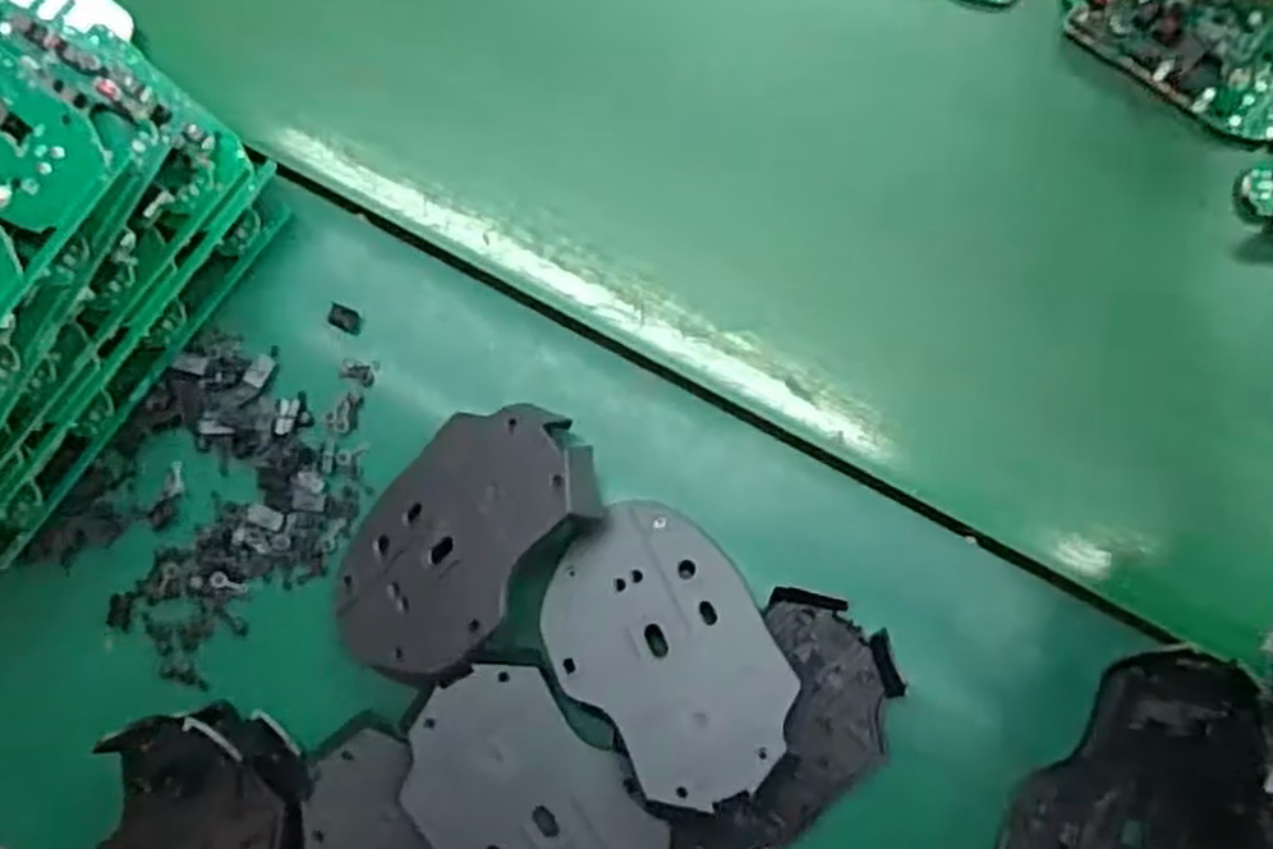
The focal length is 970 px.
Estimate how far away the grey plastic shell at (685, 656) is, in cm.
35.1
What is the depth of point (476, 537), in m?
0.353
